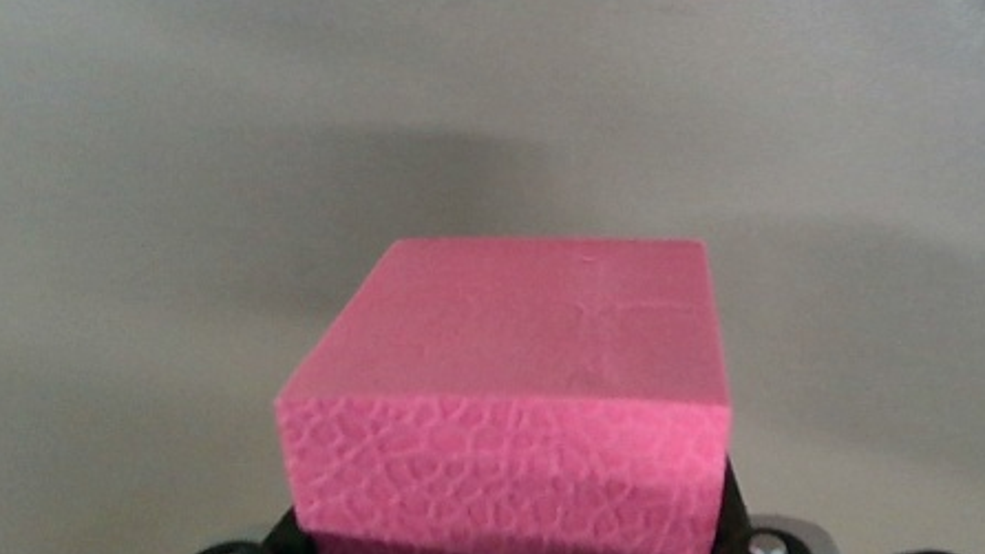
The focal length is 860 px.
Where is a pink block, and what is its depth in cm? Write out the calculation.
Position in the image: (506, 422)
Endpoints: (286, 460), (723, 460)
Apparent size = 723 − 286 = 437 px
True size ≈ 6.2 cm
Distance = focal length × true size ÷ apparent size = 860 × 6.2 ÷ 437 = 12.2 cm
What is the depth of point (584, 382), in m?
0.12
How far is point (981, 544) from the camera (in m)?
0.29
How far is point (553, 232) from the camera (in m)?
0.28
